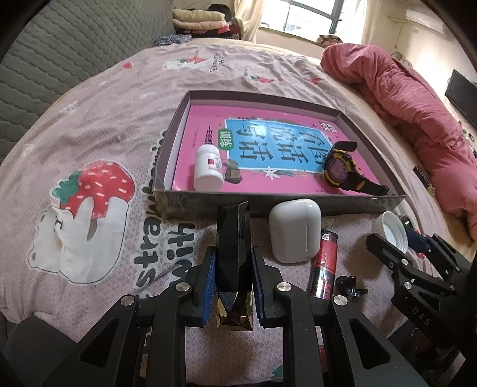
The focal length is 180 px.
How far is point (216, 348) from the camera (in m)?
0.106
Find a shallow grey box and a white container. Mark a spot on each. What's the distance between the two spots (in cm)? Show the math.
Shallow grey box: pixel (184, 204), depth ≈ 14.6 cm
White container: pixel (207, 168), depth ≈ 15.4 cm
Difference in the image plane ≈ 3.6 cm
Depth difference = 15.4 − 14.6 = 0.8 cm
Distance = √(difference in the image plane² + depth difference²) = √(3.6² + 0.8²) = 3.7 cm
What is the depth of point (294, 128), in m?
0.271
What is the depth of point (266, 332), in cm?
11.6
